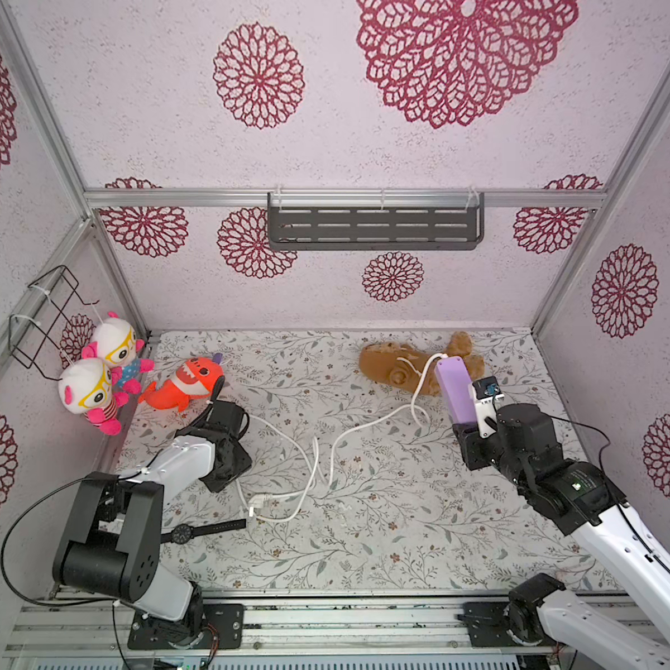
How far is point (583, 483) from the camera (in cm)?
50.5
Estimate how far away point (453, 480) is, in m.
0.942
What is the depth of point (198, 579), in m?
0.813
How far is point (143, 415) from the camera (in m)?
1.057
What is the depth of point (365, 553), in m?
0.844
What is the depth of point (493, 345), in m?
1.209
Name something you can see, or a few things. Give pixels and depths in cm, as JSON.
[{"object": "black wrist watch", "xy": [181, 534], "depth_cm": 86.1}, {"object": "aluminium base rail", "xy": [326, 631], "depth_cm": 75.7}]
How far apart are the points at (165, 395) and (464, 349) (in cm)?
77.9
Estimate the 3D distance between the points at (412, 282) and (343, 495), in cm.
61.4
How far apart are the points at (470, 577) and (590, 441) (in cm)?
51.0
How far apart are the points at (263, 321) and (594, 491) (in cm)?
96.3
